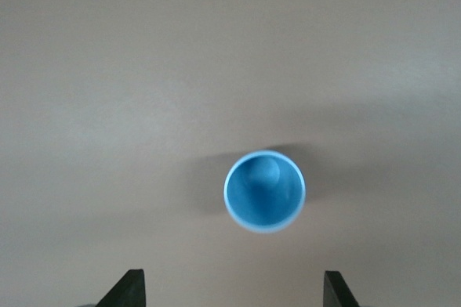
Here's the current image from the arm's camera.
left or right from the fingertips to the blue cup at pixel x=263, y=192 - Right
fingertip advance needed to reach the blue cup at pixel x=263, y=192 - 226 millimeters
